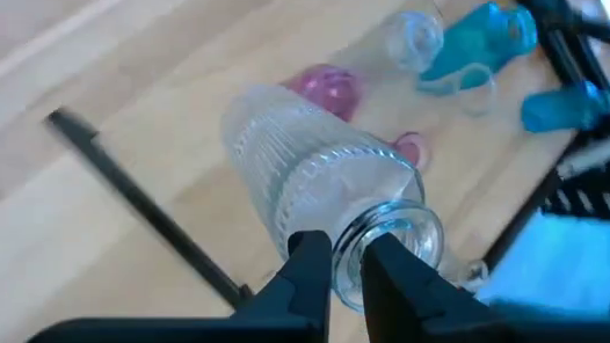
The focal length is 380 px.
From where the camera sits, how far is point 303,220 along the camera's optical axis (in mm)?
116

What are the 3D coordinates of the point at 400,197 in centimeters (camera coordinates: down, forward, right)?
(0.8, 11.1, 2.8)

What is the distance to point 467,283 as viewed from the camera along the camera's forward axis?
420 millimetres

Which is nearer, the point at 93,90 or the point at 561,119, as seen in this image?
the point at 93,90

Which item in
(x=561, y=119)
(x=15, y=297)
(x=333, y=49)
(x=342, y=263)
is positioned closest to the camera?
(x=342, y=263)

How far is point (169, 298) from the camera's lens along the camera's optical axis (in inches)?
15.47

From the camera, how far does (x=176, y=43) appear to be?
398 millimetres

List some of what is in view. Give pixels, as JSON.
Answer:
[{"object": "clear ribbed glass vase", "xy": [310, 190]}]

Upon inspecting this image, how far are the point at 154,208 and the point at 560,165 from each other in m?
0.636

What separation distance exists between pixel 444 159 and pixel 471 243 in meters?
0.137

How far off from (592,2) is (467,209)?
0.447 metres

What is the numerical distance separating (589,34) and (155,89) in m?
0.604

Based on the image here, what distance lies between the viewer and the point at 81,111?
365 mm

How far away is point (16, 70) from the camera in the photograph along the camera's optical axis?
0.345 m

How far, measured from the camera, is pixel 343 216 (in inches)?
4.29

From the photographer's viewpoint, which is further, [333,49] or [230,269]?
[333,49]

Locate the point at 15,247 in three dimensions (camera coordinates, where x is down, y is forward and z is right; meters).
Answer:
(0.070, 0.343, -0.267)

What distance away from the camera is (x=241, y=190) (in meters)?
0.386
